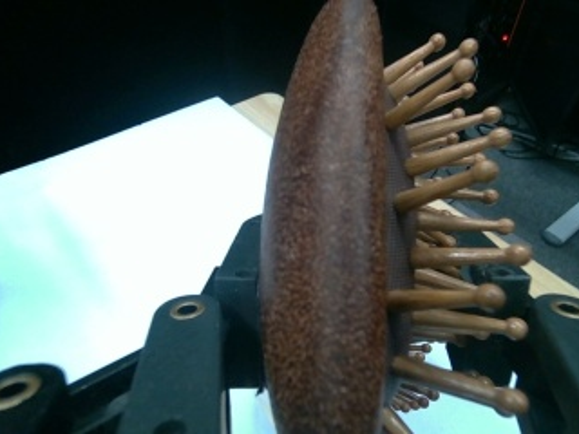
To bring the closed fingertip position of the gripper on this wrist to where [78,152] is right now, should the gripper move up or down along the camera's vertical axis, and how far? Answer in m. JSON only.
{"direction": "up", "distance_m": 0.088}

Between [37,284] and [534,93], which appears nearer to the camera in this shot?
[37,284]

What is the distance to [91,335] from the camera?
1.132ft

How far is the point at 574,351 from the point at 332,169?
0.046m

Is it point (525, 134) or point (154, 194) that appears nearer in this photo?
point (154, 194)

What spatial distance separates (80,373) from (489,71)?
1.815 metres

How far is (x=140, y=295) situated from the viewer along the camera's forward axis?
371 millimetres

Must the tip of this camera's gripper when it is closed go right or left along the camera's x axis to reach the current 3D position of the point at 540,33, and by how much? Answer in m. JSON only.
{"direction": "right", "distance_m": 0.931}

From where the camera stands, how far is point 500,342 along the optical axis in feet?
0.249

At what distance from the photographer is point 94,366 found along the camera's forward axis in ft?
1.069

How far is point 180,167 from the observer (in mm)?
496

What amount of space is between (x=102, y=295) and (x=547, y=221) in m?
1.435

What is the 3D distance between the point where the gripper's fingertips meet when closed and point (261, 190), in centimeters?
35.9

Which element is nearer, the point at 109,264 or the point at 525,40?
the point at 109,264

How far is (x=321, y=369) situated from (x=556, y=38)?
171.3 cm

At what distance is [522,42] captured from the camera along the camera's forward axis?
154.1 cm

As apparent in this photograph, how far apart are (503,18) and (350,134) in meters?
1.874

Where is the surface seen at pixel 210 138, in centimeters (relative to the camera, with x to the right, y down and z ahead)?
(-10.4, -10.6, 53.7)

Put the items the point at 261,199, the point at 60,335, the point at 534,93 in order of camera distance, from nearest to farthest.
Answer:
the point at 60,335
the point at 261,199
the point at 534,93

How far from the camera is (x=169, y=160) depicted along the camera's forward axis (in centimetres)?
50.7

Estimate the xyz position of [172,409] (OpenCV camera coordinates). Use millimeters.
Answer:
(-14, 24, 50)

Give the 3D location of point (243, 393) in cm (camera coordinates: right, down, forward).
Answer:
(-3.5, 13.6, 30.5)

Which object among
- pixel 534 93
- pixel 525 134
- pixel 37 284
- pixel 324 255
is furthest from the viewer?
pixel 525 134

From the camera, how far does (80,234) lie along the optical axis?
1.392 ft

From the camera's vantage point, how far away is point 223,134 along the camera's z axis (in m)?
0.543

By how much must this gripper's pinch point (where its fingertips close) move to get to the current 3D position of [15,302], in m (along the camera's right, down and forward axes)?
(-0.261, 0.070, 0.257)

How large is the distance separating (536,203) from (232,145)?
130.2cm
